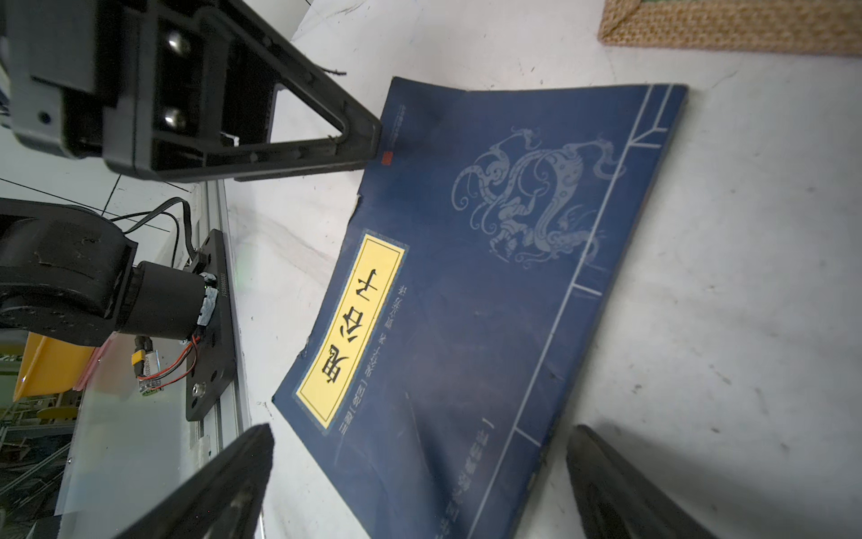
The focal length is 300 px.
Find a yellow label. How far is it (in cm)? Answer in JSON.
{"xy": [324, 386], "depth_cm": 17.3}
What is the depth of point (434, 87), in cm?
17.6
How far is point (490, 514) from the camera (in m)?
0.105
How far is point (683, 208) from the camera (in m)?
0.095
